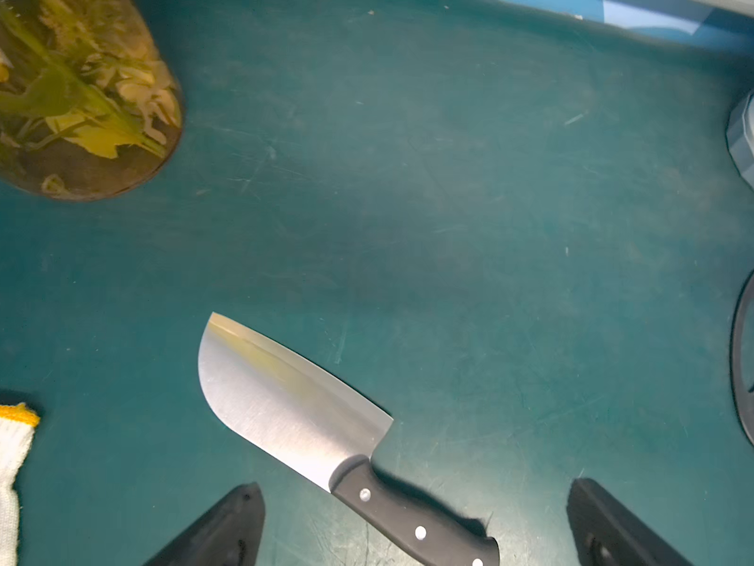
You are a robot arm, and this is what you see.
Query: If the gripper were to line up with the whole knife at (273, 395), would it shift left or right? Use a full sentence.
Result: Compared with the jaws, the whole knife at (273, 395) is off to the left.
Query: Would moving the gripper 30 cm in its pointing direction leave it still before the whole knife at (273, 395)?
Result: no
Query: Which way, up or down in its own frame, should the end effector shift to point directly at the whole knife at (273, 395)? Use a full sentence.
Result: In the tool frame, pointing straight at the whole knife at (273, 395) requires the gripper to move down.
